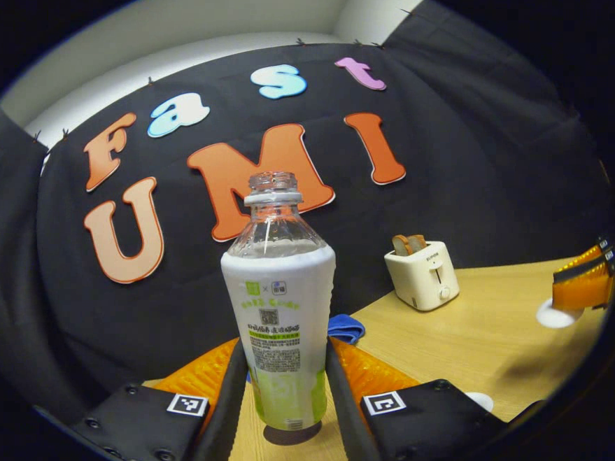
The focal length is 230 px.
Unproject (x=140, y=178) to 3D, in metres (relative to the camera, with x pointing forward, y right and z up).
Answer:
(0.541, -0.513, 0.199)

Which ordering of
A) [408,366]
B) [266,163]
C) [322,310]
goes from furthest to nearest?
[266,163]
[408,366]
[322,310]

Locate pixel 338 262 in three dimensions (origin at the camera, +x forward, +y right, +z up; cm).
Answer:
(62.8, 8.9, -10.3)

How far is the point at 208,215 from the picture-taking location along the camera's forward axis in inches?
21.78

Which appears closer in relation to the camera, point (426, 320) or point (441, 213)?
point (426, 320)

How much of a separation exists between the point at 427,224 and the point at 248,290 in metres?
0.760

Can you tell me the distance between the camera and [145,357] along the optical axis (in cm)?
44.5

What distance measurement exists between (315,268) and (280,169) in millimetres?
560

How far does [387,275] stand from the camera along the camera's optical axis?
26.64 inches

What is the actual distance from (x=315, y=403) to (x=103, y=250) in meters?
0.728

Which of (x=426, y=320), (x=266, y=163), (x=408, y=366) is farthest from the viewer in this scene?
(x=266, y=163)

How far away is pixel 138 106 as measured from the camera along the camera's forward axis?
60.9cm

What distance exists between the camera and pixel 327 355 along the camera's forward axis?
0.383ft

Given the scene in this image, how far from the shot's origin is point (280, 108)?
672 mm

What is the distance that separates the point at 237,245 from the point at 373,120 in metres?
0.830

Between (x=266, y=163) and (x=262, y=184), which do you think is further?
(x=266, y=163)

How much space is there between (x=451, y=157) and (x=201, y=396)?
2.952 ft

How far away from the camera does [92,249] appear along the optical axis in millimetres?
460

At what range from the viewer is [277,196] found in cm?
10.3

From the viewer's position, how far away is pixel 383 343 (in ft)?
1.364

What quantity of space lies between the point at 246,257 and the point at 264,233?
0.015 metres

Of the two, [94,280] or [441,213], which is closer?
[94,280]

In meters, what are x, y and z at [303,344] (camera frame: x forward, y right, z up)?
(0.098, -0.001, -0.064)
